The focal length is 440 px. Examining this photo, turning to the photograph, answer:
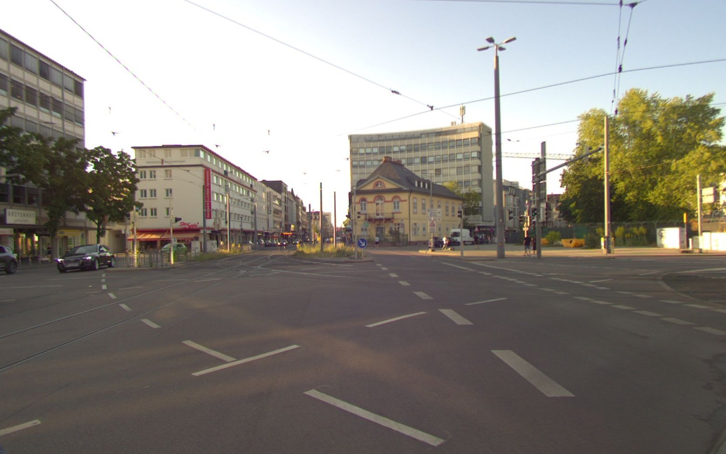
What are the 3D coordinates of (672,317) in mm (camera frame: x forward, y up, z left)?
(7425, -1431, -5005)

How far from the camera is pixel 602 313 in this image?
25.5ft

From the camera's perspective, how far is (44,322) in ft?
26.1

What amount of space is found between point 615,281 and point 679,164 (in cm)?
5599

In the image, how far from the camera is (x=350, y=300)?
10.0m

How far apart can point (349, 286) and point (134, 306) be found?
19.6 ft

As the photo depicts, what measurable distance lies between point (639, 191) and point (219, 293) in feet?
235

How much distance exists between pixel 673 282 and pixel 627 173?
60.9m

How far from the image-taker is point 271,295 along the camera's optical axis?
11136 mm

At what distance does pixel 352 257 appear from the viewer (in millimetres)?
32311

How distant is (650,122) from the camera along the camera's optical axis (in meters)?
60.9

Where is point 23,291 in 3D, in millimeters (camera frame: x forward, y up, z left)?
(13447, -2034, 10947)

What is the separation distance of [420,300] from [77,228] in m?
48.9

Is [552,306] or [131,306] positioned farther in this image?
[131,306]

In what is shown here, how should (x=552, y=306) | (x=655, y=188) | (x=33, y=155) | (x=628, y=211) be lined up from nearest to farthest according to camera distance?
(x=552, y=306), (x=33, y=155), (x=655, y=188), (x=628, y=211)

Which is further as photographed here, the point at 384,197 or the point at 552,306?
the point at 384,197

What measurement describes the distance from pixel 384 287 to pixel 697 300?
7.07 metres

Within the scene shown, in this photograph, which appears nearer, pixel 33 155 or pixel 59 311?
pixel 59 311

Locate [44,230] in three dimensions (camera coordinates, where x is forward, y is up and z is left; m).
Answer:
(39.08, -0.35, 29.75)

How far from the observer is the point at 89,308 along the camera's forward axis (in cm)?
971

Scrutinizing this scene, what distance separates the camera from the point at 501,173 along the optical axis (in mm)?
30070

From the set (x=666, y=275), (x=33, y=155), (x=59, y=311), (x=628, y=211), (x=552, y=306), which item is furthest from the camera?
(x=628, y=211)

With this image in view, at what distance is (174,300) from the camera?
430 inches
